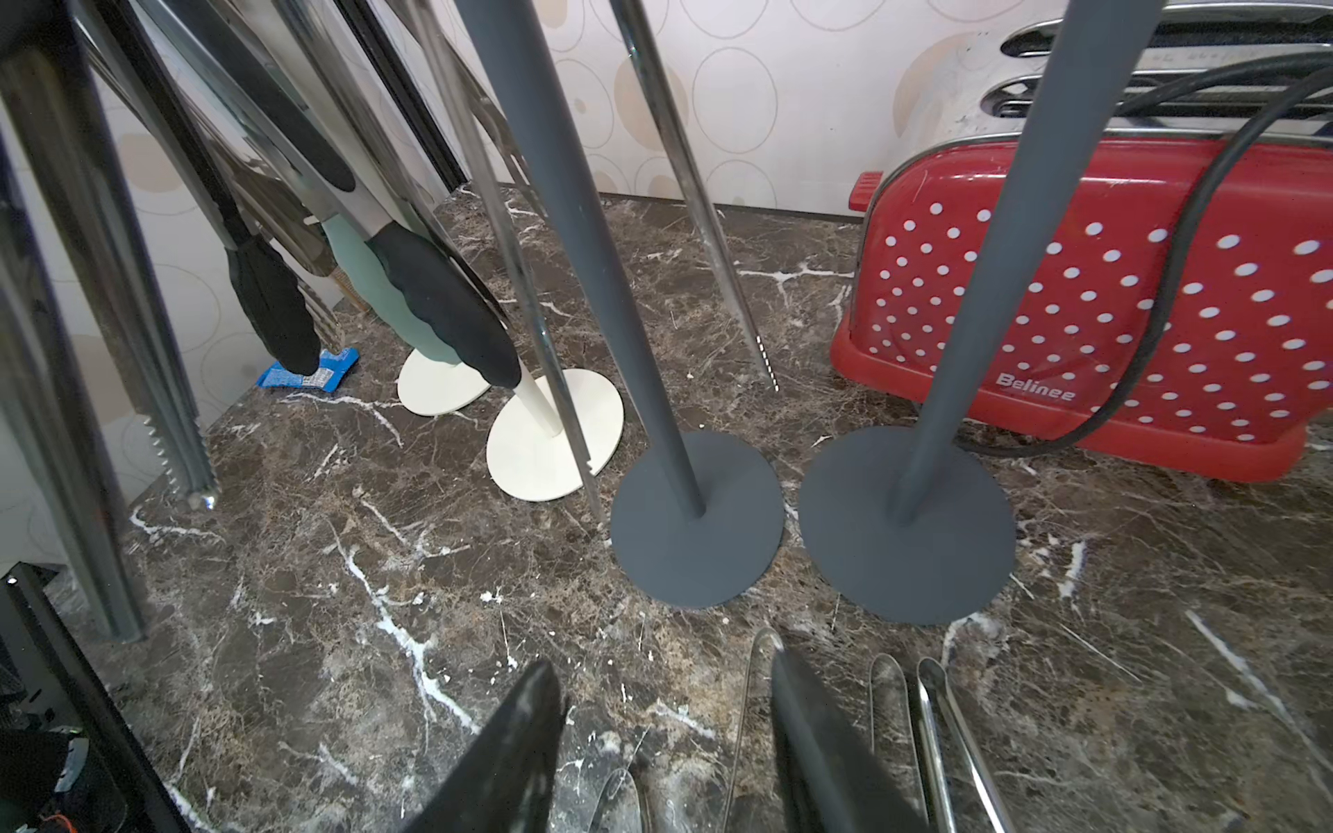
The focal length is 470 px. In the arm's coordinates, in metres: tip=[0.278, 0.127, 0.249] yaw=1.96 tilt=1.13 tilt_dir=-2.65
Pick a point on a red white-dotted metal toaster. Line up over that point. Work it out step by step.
Red white-dotted metal toaster: pixel (1187, 406)
Spot straight below the gripper: (753, 758)
Gap right in the picture ≈ 0.273 m
Gap up in the picture ≈ 0.154 m
Picture right, in the arm's axes = (cos(yaw), sin(yaw)) = (cos(1.96), sin(1.96)) = (-0.379, 0.925)
Picture up, in the arm's axes = (-sin(yaw), cos(yaw)) = (-0.925, -0.379)
Move = gap right × picture right + gap up × picture up = 0.273 × (-0.379, 0.925) + 0.154 × (-0.925, -0.379) = (-0.246, 0.194) m
Target = tip + move = (0.278, 0.127) + (-0.246, 0.194) = (0.032, 0.321) m
Length of the move = √((-0.246)² + 0.194²) = 0.313 m
Lined up to begin with (within 0.02 m)? 0.313 ≥ 0.02, so no
